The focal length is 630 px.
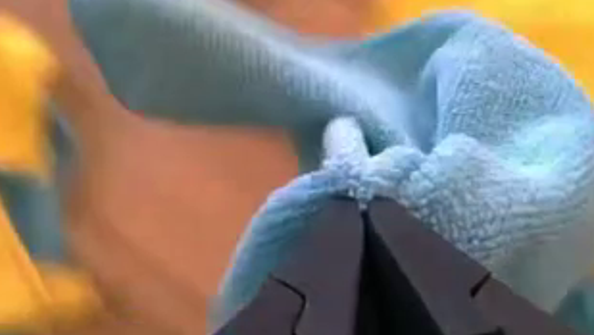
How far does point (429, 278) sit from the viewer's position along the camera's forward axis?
75 millimetres

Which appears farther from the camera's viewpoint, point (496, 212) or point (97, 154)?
point (97, 154)

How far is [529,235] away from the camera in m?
0.12

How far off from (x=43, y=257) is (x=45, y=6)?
14.4cm

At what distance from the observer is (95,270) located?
1.013 ft

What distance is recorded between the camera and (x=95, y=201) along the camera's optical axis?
318 mm

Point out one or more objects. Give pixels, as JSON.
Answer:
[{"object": "teal towel", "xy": [452, 128]}]

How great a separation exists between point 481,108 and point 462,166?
2.8 centimetres

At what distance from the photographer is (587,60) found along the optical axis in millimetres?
282

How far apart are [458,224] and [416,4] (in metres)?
0.23

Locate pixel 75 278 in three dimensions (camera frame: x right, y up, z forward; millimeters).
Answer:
(-97, -48, 280)

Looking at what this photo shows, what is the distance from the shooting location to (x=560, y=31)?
0.28 metres

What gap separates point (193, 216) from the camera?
31.5 centimetres

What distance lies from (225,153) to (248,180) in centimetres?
1.9

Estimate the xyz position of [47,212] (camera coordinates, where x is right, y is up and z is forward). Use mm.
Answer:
(-121, -21, 307)

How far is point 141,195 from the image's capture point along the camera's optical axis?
31.9 cm

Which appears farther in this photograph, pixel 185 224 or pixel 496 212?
pixel 185 224

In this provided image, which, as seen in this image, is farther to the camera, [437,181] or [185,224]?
[185,224]
